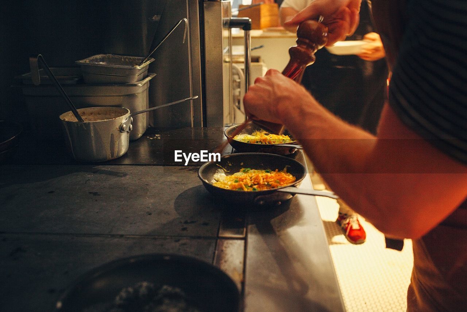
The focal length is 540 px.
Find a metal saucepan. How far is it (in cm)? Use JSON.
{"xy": [257, 164], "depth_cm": 136.6}
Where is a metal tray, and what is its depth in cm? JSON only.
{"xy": [84, 98], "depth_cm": 165.8}
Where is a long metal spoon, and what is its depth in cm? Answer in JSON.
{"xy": [53, 80], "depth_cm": 142.5}
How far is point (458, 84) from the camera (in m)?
0.835
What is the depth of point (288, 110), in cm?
103.2
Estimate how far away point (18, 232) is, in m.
1.121
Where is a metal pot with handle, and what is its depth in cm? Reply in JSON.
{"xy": [101, 131], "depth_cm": 143.7}
